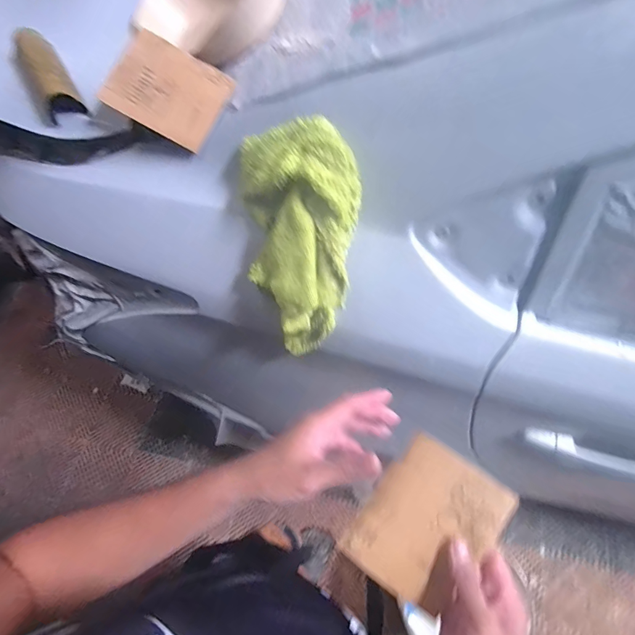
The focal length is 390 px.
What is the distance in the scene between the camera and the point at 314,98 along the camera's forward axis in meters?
0.445

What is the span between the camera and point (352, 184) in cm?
43.4

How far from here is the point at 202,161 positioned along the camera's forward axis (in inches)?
20.32

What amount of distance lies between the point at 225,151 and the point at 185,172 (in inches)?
2.89

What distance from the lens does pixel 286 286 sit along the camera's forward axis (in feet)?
1.515

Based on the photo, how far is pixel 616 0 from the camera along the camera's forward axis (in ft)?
1.064

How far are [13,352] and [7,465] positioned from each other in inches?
17.58

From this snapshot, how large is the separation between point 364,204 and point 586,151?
224 mm

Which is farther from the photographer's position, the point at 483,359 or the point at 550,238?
the point at 483,359

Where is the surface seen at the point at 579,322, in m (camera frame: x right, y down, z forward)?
(0.311, 0.005, 0.462)

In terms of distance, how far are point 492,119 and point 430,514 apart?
0.392 metres

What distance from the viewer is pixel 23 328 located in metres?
1.572

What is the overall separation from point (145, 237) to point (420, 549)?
20.94 inches

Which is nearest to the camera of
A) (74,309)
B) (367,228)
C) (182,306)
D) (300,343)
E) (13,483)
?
(367,228)

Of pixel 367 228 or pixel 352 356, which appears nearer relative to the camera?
pixel 367 228

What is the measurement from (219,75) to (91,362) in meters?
1.309

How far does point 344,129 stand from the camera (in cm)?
44.8

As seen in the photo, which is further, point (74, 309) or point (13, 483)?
point (13, 483)

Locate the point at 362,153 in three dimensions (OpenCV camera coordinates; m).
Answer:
(0.053, -0.190, 0.453)

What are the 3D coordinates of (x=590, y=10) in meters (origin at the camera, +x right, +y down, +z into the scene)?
(0.234, -0.262, 0.333)

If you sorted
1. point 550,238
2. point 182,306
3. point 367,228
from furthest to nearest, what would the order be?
point 182,306
point 367,228
point 550,238

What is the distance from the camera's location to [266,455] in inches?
13.97

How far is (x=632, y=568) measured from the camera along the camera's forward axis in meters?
1.150
